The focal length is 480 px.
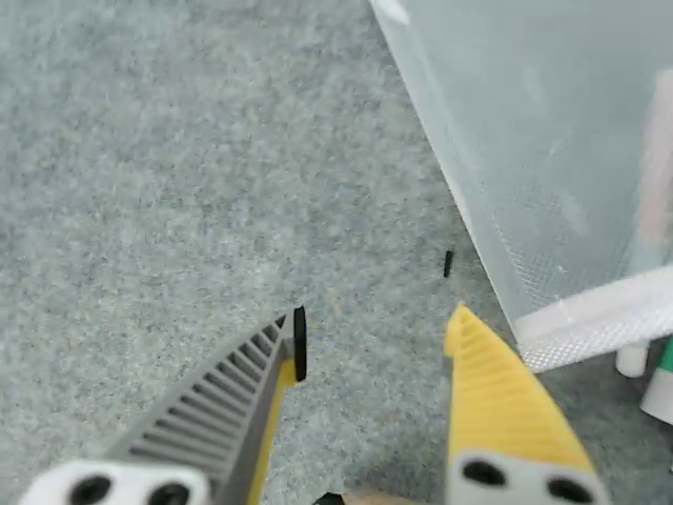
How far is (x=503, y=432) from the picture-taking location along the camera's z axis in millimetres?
85

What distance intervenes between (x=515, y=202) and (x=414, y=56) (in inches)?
3.39

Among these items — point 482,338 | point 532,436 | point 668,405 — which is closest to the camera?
point 532,436

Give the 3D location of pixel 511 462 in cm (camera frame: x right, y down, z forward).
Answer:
(2.9, 3.4, 7.5)

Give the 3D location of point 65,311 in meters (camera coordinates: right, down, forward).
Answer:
(-0.131, 0.032, 0.243)

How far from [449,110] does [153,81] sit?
0.480ft

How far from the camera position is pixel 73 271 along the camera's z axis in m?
0.242

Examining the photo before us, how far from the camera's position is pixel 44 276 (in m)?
0.242

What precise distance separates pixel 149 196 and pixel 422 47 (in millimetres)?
152

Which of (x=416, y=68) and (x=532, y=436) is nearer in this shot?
(x=532, y=436)

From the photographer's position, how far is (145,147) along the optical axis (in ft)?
0.782

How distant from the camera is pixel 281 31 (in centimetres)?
23.4

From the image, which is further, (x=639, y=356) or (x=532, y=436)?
(x=639, y=356)

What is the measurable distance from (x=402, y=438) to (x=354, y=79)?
0.178 m

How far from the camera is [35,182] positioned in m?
0.241

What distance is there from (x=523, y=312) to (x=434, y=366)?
0.164 feet

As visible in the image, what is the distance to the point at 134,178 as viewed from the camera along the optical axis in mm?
239

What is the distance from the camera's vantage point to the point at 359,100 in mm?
234

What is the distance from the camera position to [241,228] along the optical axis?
23.8cm

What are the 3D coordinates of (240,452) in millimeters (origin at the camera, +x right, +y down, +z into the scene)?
(-15, 35, 82)

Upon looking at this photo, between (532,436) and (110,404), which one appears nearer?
(532,436)

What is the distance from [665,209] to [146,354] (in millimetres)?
263

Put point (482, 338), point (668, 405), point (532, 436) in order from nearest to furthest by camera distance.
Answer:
point (532, 436) → point (482, 338) → point (668, 405)
